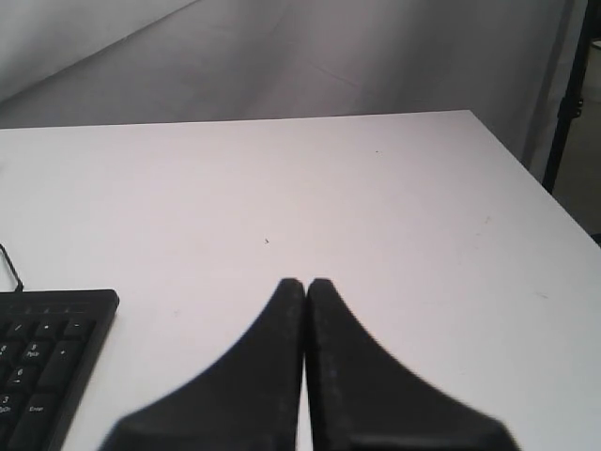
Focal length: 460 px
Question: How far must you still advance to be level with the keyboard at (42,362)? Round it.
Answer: Approx. 15 cm.

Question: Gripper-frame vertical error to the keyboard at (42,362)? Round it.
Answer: Down 13 cm.

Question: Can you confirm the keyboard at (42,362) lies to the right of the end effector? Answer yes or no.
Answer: no

